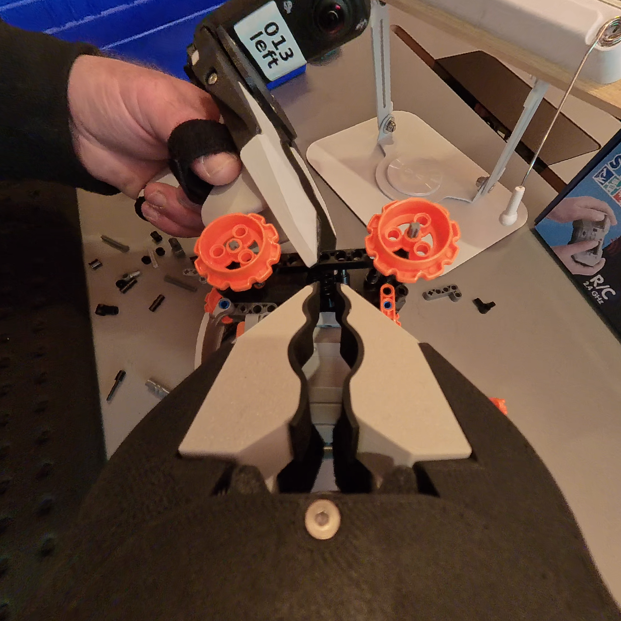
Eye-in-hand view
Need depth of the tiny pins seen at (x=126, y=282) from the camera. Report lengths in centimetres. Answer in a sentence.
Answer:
It's roughly 27.8 centimeters from the lens.
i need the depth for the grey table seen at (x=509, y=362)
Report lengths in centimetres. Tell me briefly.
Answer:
Roughly 24.2 centimeters from the viewpoint.
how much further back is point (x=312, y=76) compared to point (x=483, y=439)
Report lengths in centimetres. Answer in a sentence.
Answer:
The gap is 36.7 centimeters.
